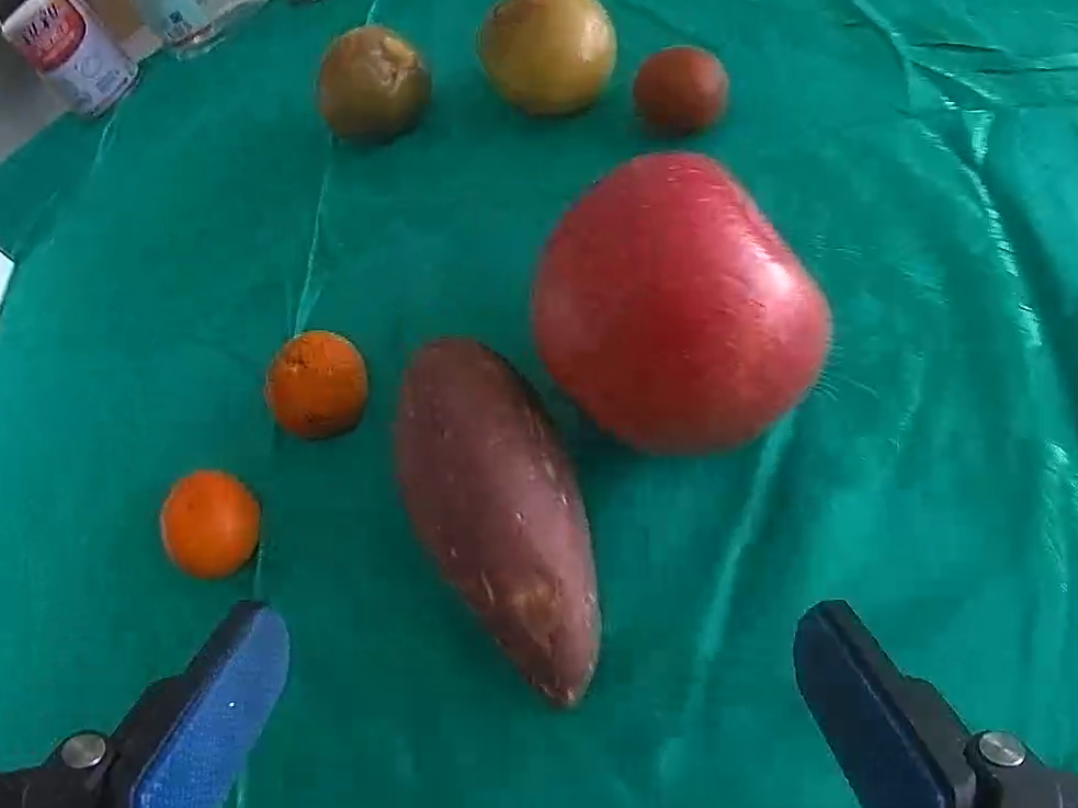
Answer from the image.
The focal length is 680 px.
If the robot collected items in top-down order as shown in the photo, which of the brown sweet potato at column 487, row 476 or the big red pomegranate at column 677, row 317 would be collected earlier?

the big red pomegranate

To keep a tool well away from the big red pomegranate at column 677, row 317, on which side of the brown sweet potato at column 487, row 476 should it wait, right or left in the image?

left

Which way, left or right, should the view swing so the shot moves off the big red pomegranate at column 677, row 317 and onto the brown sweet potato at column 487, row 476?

left

